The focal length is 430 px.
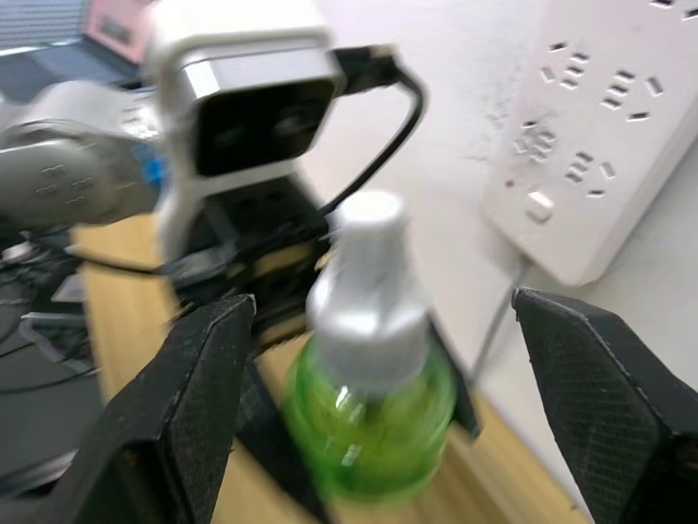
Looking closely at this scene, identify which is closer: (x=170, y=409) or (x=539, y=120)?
(x=170, y=409)

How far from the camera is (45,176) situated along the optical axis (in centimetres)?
18.9

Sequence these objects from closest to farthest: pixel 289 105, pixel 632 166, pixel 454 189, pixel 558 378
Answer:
pixel 558 378 → pixel 289 105 → pixel 632 166 → pixel 454 189

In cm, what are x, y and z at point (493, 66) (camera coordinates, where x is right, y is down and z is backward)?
(9.7, -13.3, -28.5)

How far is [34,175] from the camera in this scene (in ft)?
0.61

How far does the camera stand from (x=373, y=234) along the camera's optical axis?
85 mm

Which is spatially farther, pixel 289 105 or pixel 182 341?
pixel 289 105

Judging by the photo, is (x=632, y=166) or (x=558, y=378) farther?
(x=632, y=166)

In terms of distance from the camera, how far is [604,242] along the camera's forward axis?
22.2 centimetres

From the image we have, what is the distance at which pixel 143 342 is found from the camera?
39.6 centimetres

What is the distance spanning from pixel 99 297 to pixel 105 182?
0.920 ft

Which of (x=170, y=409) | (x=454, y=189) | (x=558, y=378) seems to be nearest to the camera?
(x=170, y=409)

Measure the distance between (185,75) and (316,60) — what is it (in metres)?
0.04

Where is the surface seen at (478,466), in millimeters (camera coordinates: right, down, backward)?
(103, 163, -340)

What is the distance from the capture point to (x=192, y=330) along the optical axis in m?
0.08

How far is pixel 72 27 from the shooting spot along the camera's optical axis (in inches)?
33.30

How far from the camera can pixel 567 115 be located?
0.717 ft

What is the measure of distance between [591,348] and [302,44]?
10.3 centimetres

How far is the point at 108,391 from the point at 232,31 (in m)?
0.35

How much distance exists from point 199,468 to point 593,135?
22.5 cm

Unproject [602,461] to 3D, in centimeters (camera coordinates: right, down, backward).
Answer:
(4.2, 3.3, -7.0)

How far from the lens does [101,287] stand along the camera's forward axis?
1.453 feet

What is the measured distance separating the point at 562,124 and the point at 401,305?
18.2 centimetres
